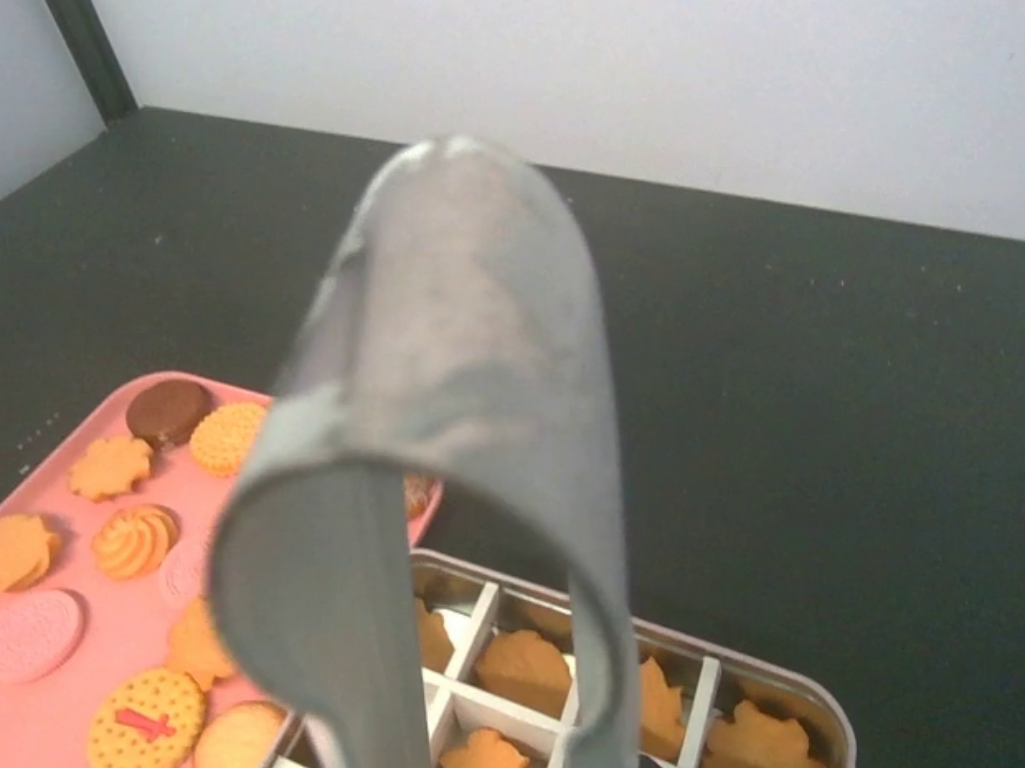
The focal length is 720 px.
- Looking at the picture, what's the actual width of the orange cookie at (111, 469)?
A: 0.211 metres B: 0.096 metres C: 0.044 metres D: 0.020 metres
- C
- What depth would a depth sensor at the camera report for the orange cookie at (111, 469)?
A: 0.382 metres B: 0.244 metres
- A
